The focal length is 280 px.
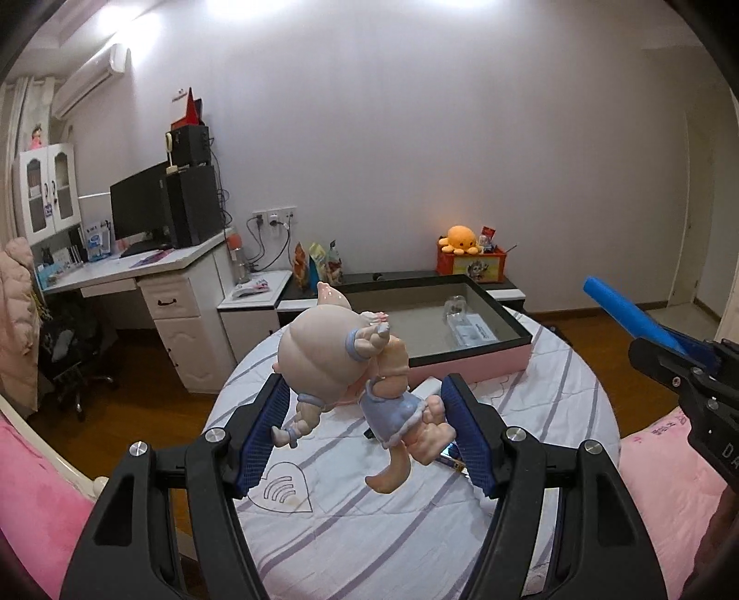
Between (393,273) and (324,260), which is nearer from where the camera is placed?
(324,260)

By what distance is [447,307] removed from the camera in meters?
0.494

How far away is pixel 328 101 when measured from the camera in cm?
112.4

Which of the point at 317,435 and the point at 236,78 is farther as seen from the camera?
the point at 236,78

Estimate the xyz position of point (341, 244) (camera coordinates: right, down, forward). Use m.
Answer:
(-0.111, -0.310, 1.468)

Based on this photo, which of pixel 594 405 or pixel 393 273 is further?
pixel 393 273

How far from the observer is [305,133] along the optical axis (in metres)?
1.199

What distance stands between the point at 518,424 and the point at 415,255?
50.87 inches

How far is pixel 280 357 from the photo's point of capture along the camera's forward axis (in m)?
0.099

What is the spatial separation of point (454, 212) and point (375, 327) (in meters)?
1.467

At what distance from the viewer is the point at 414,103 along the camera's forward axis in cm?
113.1

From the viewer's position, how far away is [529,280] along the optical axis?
1.562m

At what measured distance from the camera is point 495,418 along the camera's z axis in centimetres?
8.0

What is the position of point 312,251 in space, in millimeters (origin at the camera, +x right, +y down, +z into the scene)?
(-230, -243, 1287)

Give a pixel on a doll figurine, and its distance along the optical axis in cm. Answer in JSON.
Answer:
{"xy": [342, 365], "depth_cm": 9.2}

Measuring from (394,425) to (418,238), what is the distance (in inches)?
57.15

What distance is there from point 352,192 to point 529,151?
3.360ft

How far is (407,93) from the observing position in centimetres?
110.6
